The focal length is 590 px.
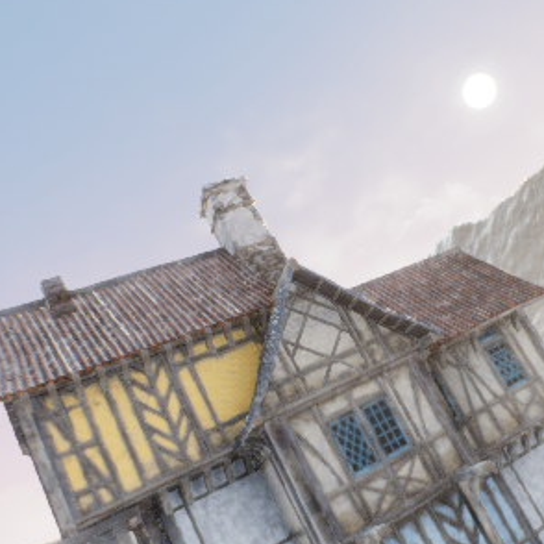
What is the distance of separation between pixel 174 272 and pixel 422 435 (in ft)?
28.1

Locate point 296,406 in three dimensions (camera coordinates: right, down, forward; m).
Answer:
(0.58, 2.97, 12.77)

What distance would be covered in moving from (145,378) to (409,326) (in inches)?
249

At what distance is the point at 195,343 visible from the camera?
14908mm

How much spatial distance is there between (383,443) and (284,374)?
2.70 meters

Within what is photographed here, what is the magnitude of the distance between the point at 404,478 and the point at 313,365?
10.5 feet

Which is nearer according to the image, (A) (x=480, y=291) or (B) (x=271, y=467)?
(B) (x=271, y=467)

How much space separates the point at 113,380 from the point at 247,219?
22.3ft

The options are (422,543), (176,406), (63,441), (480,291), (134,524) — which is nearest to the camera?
(422,543)

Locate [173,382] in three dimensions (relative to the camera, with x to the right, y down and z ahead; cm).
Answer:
(-226, 266, 1425)

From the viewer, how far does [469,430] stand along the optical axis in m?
14.4

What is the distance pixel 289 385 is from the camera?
13.0 meters

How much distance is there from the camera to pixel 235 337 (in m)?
15.3

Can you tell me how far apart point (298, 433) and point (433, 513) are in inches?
137

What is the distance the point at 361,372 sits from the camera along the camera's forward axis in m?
13.4

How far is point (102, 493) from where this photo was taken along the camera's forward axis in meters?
12.7

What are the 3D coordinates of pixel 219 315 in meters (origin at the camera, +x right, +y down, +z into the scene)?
(-1.26, 1.17, 15.22)

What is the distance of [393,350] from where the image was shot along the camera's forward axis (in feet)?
45.4

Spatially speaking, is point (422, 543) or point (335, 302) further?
point (335, 302)

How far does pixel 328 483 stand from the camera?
12114mm

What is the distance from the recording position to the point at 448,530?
40.1 feet

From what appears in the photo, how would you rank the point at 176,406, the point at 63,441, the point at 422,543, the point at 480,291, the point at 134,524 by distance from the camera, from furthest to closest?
1. the point at 480,291
2. the point at 134,524
3. the point at 176,406
4. the point at 63,441
5. the point at 422,543
